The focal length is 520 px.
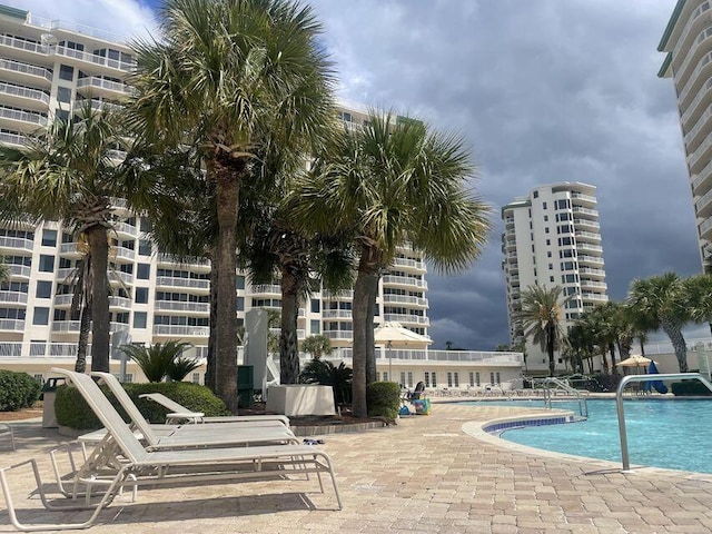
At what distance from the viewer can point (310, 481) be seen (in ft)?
17.5

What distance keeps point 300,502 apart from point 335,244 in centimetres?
1069

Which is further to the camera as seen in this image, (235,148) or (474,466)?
(235,148)

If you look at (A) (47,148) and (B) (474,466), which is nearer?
(B) (474,466)

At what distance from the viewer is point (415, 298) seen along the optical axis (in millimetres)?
62688

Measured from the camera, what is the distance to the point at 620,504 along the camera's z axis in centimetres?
418

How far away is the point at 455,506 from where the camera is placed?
4.24m

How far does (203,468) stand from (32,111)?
171 ft

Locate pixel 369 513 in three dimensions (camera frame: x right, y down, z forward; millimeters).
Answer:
(109, 1937, 4078)

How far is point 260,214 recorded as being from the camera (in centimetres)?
1395

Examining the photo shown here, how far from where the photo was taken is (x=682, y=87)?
5569cm

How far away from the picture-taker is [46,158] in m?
11.1

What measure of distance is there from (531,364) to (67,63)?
6902cm

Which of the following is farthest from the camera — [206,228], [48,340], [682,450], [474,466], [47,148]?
[48,340]

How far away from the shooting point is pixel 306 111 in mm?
10414

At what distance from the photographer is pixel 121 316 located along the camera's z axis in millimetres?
46281

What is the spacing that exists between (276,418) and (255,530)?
271cm

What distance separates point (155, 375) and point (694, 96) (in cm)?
6010

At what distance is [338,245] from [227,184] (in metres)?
4.83

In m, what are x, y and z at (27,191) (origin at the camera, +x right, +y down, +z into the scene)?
(-6.51, -1.49, 10.28)

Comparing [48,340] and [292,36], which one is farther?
[48,340]

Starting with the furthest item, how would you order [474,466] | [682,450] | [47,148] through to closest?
[47,148] > [682,450] > [474,466]

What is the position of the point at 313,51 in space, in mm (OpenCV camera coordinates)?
(-911, -4580, 11039)
